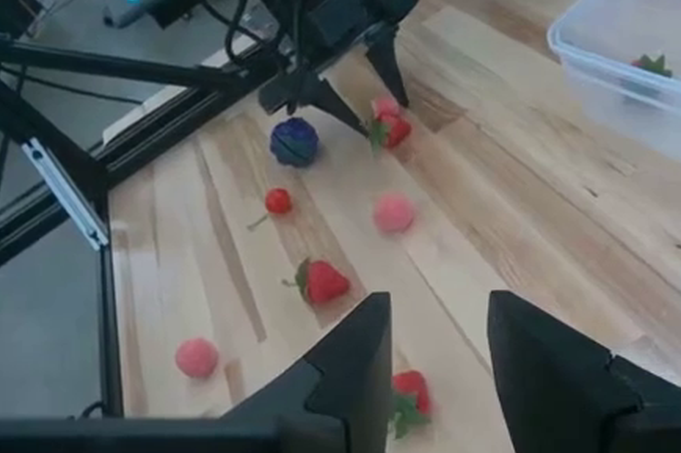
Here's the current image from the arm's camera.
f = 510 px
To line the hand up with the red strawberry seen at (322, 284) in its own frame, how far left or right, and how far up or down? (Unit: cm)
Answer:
Go 6.7 centimetres to the left and 13.1 centimetres down.
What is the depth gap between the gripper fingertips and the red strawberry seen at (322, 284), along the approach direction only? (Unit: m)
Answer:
0.263 metres ahead.
